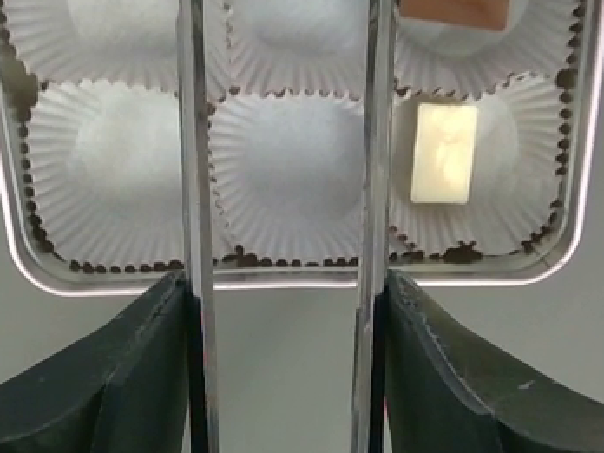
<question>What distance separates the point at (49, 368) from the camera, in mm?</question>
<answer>93 mm</answer>
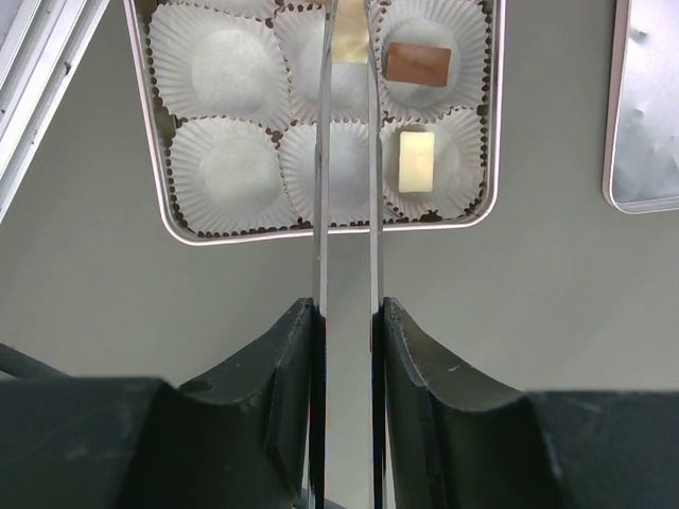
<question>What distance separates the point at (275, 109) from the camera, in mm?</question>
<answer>232 mm</answer>
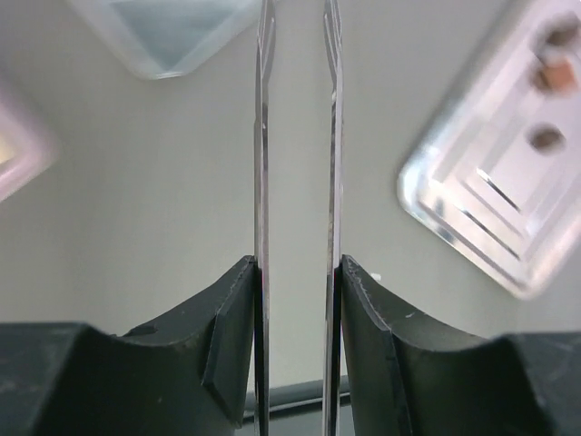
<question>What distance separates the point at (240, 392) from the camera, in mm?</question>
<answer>108 mm</answer>
